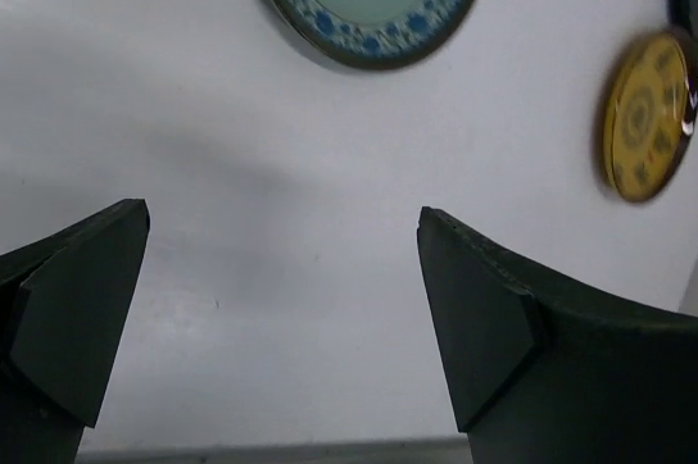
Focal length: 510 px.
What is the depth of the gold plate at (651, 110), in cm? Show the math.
Actual span ≈ 14.4 cm
Opposite edges: (635, 201), (665, 31)
Apparent span = sqrt((665 - 635)^2 + (201 - 31)^2) = 173 px
Distance = focal length * actual span / apparent span = 510 * 14.4 / 173 = 42.5 cm
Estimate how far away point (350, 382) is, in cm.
29.8
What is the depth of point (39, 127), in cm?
18.4
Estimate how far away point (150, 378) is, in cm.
22.7
